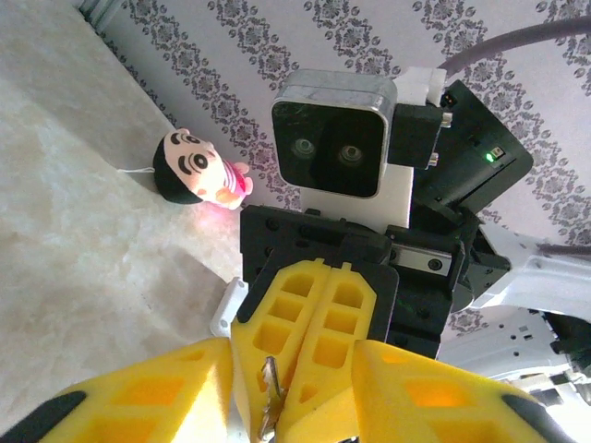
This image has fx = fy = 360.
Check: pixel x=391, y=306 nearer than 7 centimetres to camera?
No

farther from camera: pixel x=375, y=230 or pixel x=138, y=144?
pixel x=138, y=144

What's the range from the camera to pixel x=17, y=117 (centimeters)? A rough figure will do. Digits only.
42

